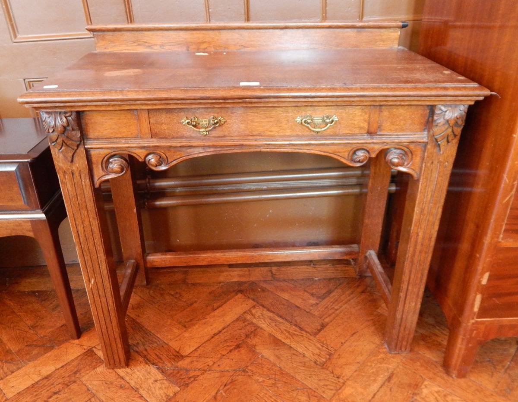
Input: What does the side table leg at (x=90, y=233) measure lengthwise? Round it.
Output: 0.7 m.
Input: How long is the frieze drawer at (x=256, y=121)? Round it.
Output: 0.5 m.
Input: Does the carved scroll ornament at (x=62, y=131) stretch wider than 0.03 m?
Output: Yes.
